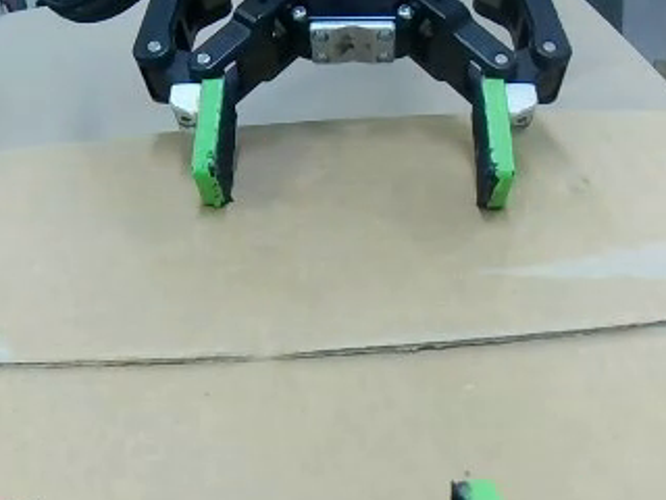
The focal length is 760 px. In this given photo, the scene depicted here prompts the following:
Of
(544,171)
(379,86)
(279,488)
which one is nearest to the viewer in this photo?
(279,488)

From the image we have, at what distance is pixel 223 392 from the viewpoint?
20.2 centimetres

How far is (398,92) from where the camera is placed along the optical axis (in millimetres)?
517

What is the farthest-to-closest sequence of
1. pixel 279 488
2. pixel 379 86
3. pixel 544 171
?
pixel 379 86, pixel 544 171, pixel 279 488

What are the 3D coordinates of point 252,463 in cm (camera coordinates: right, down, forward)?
(-1.8, 4.9, 16.9)

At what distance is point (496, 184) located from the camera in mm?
250

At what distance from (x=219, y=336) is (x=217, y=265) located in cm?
3.1

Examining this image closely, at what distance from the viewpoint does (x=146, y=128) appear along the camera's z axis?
0.494 meters

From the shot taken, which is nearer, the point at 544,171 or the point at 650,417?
the point at 650,417

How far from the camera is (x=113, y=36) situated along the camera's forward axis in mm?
622

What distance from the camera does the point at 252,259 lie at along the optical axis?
24.3cm

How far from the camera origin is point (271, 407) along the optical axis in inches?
7.81

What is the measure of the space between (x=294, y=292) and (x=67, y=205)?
97 mm

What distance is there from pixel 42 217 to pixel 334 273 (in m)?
0.109

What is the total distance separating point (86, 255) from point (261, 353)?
0.075 m

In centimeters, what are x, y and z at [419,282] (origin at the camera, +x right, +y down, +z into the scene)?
(2.7, 1.0, 23.5)

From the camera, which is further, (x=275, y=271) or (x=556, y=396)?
(x=275, y=271)

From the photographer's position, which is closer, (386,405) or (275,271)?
(386,405)

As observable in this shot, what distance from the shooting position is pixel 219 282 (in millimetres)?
235

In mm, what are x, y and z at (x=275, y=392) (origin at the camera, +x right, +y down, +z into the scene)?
(-15, 39, 202)

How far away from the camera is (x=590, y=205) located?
0.265 meters

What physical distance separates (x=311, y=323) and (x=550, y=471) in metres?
0.084
